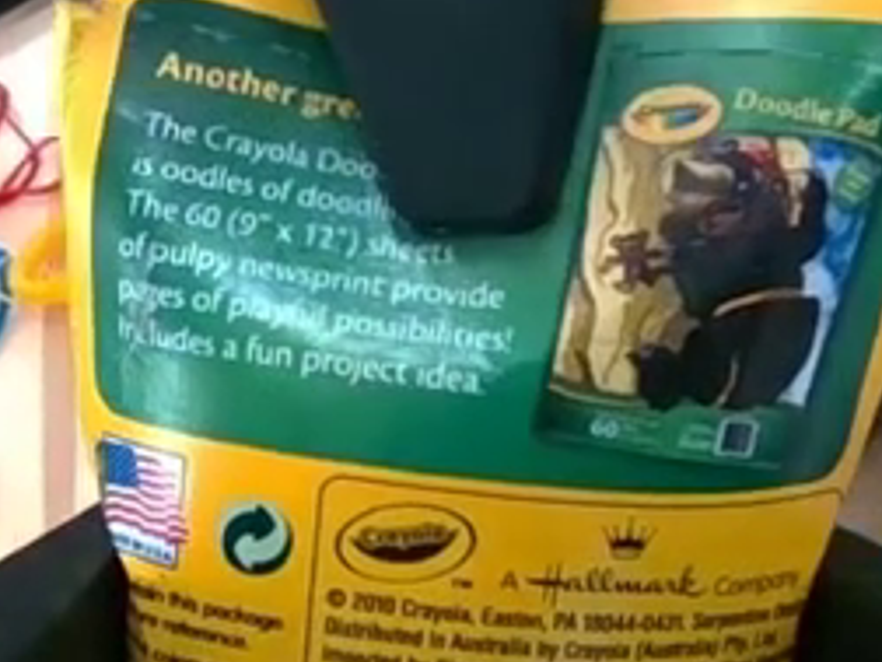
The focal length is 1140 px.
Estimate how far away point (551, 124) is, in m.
0.073
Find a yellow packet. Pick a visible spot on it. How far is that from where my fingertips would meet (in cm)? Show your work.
Where the fingertips would meet: at (444, 544), depth ≈ 10.9 cm
Yellow packet: at (467, 586), depth ≈ 8.1 cm
Ahead = object depth - fingertip depth = 8.1 - 10.9 = -2.8 cm
Right of the fingertips ≈ -0.1 cm
Down from the fingertips ≈ -0.2 cm
Straight-line distance = √(ahead² + right² + down²) = √((-2.8)² + (-0.1)² + (-0.2)²) = 2.8 cm
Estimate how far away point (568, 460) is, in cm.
7.8
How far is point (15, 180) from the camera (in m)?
0.490
